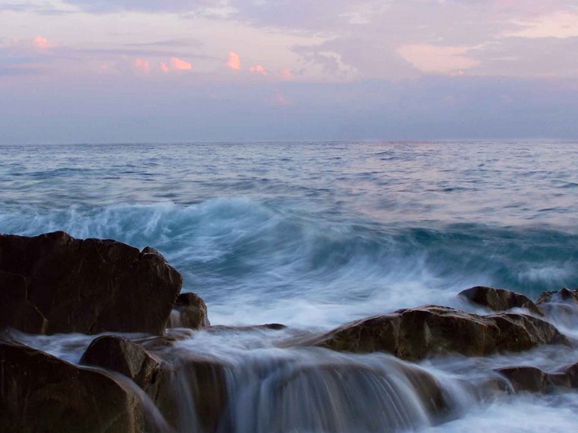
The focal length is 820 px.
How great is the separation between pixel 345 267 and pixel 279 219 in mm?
3338

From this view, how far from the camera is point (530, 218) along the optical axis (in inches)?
701

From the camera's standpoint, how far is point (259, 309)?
1097cm

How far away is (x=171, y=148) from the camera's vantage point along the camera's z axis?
62.4m

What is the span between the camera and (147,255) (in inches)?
290

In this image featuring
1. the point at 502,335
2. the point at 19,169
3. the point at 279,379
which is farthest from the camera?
the point at 19,169

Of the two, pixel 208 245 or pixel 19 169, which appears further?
pixel 19 169

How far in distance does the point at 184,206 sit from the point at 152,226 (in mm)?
1853

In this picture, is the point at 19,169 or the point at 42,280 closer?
the point at 42,280

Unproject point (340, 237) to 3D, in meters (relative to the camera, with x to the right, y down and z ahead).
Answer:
(0.94, 0.38, 15.69)

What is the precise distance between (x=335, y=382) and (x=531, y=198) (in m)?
15.6

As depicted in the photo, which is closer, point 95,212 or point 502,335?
point 502,335

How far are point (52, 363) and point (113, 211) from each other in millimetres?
13530

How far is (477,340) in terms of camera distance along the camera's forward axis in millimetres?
7755

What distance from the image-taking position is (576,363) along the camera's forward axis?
295 inches

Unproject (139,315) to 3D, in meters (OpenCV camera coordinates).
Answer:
(-1.33, 0.88, 7.27)

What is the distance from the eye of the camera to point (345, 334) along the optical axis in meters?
7.31

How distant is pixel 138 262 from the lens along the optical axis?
7.31 m

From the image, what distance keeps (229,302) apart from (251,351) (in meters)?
4.66

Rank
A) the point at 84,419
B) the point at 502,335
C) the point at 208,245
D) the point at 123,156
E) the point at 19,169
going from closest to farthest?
1. the point at 84,419
2. the point at 502,335
3. the point at 208,245
4. the point at 19,169
5. the point at 123,156

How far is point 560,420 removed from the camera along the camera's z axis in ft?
22.3

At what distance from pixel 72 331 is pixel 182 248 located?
8584 millimetres

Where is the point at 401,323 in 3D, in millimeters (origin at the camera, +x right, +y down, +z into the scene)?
(987, 945, 7578)
